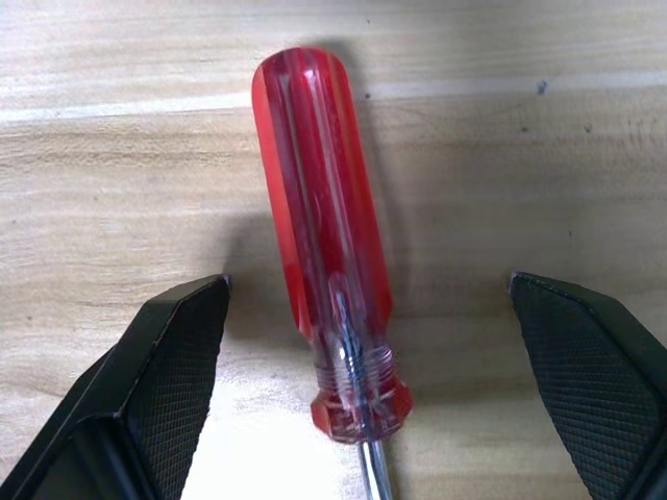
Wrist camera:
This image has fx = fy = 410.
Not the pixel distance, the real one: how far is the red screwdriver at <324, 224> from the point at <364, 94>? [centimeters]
4.1 cm
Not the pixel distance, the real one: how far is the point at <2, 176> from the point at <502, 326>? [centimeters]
14.1 cm
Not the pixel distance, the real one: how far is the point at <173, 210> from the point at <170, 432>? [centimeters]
6.0 cm
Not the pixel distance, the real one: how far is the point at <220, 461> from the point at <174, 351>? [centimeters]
5.1 cm
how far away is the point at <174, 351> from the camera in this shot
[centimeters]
7.1 cm
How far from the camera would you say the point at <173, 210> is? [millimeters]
109 mm
